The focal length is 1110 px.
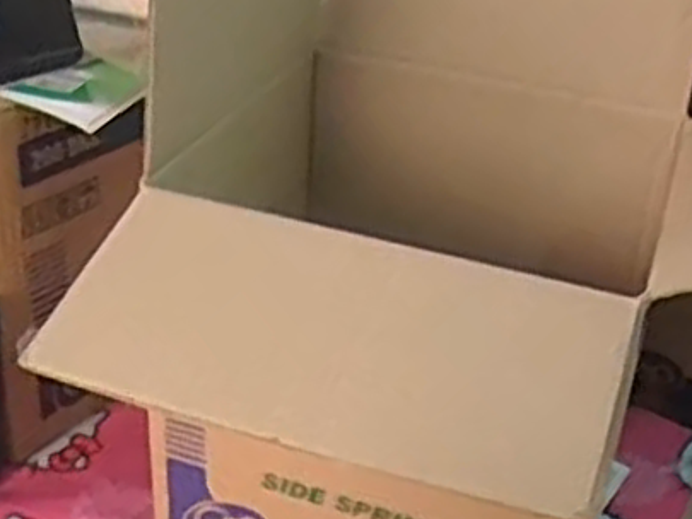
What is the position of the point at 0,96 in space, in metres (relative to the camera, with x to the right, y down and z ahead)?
(-0.228, -0.108, 0.738)

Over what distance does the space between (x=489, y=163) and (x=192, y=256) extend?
0.37 meters

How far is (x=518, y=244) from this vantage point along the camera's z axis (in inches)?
36.56

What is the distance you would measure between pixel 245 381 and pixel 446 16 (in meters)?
0.41

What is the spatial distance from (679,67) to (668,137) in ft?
0.18

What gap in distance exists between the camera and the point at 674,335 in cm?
94.7

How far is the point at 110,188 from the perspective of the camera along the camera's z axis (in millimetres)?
835

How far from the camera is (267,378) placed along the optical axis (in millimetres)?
563

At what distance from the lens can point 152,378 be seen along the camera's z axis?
0.56 meters

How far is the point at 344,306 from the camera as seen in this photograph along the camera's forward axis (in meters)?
0.58

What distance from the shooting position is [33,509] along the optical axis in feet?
2.74

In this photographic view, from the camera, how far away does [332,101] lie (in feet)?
2.95

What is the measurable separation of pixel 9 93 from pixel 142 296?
230 mm

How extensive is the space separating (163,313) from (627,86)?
0.42 m

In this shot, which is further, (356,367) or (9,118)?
(9,118)

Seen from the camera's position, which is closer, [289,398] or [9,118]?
[289,398]

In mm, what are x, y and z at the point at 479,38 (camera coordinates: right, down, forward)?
(104, -173, 858)

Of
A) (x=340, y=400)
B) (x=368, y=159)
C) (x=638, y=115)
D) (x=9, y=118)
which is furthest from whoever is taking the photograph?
(x=368, y=159)

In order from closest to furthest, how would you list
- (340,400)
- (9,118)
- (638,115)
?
(340,400), (9,118), (638,115)

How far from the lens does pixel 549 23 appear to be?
0.83m

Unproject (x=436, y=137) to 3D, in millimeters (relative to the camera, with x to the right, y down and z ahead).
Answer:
(74, -100, 906)

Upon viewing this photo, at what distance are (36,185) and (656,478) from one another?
53.6cm

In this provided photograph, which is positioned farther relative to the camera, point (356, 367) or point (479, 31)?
point (479, 31)
